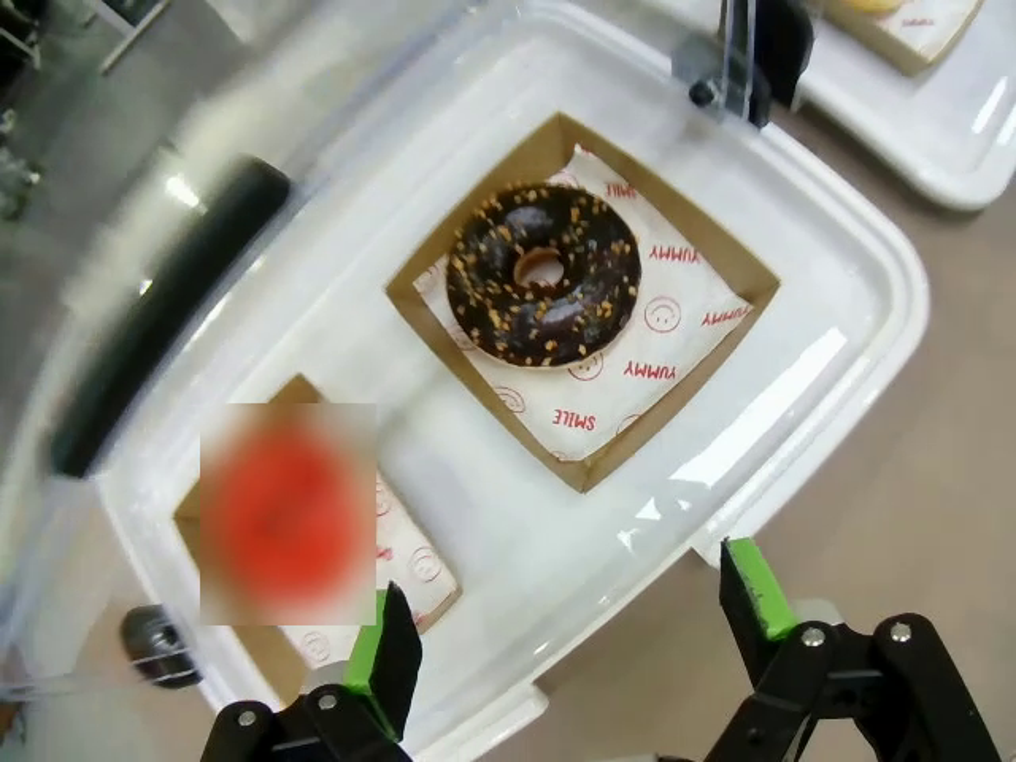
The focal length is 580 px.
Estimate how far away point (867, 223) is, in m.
0.234
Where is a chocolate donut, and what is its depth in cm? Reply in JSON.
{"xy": [537, 324], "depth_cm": 25.2}
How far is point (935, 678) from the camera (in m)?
0.066
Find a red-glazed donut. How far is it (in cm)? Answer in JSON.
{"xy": [283, 524], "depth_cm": 27.9}
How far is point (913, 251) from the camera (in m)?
0.227
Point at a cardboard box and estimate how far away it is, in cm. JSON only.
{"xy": [542, 154], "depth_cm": 27.9}
